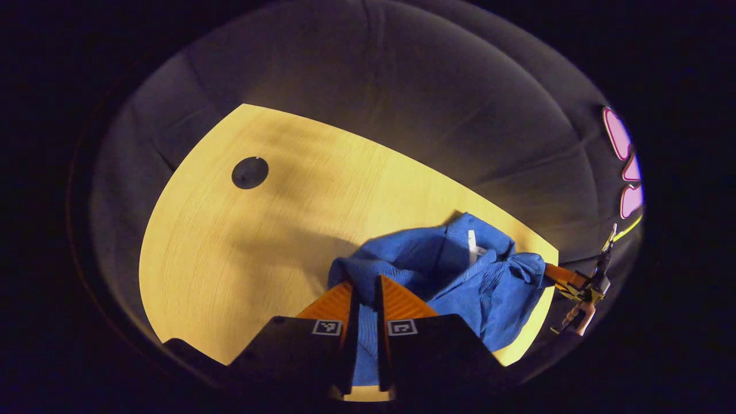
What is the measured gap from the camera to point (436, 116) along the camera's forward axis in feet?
0.645

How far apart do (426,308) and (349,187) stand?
0.233 meters

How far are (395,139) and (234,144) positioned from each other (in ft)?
0.975

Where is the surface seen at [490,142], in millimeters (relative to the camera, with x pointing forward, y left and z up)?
(198, -171, 110)

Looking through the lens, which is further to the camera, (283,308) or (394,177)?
(394,177)

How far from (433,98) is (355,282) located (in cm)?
23.4

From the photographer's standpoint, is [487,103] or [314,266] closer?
[487,103]

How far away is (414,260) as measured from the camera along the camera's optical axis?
9.71 inches

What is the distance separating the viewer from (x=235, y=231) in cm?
21.2

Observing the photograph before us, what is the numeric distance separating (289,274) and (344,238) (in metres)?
0.094

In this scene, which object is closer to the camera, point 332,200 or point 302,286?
point 302,286

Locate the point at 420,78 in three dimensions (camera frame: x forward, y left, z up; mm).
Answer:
(146, -58, 167)

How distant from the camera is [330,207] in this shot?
266 millimetres

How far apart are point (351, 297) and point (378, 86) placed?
0.250 m

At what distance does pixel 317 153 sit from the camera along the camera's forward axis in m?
0.292

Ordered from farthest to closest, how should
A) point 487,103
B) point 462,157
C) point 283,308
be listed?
point 462,157 → point 283,308 → point 487,103

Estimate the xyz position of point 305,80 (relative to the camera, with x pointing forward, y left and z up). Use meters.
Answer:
(0.186, 0.089, 0.212)

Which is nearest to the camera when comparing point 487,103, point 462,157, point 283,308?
point 487,103

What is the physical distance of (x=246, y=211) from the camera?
0.229 m

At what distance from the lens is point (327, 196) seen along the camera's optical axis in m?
0.271

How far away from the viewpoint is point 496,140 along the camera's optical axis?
0.189m

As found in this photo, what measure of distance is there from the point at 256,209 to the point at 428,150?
290 mm

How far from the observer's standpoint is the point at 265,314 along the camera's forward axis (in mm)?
179
